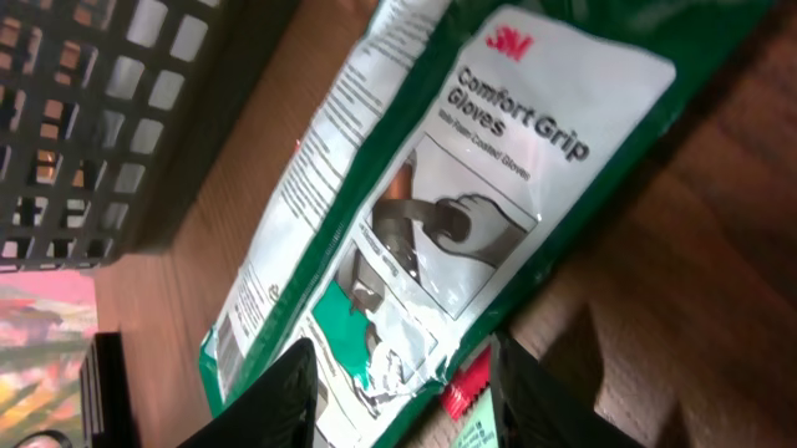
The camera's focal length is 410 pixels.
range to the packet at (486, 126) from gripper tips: 7 centimeters
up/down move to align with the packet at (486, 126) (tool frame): up: 5 centimeters
